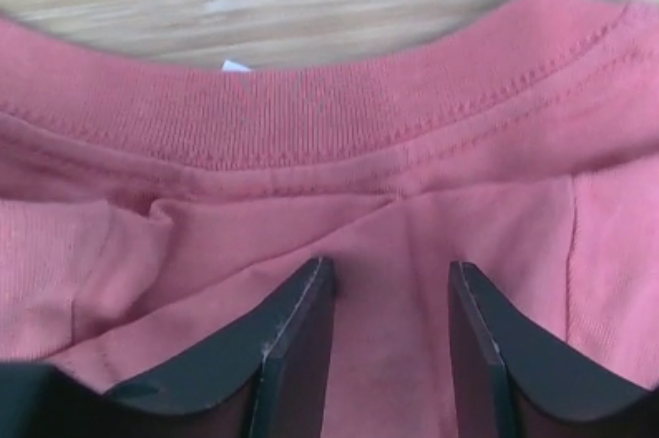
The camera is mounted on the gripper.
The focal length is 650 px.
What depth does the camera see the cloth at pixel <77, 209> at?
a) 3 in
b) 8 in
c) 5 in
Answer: c
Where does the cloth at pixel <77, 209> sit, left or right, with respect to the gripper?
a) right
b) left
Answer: b
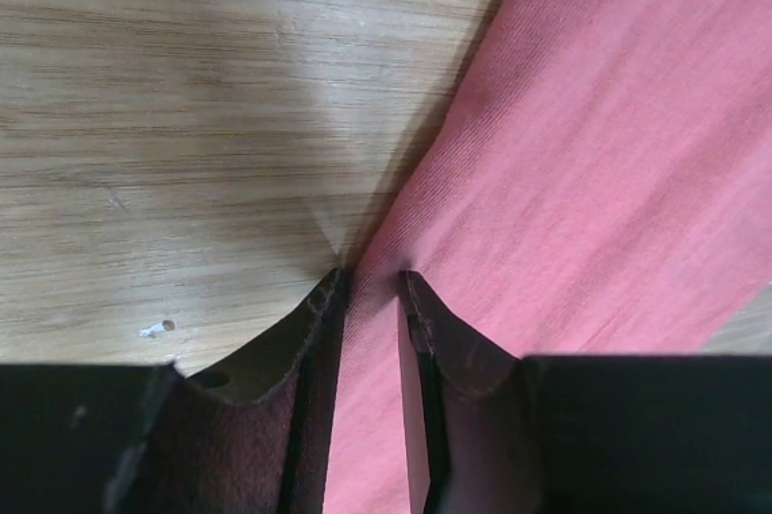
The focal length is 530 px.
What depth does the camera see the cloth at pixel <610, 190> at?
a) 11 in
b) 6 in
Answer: b
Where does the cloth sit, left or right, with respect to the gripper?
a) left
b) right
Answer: b
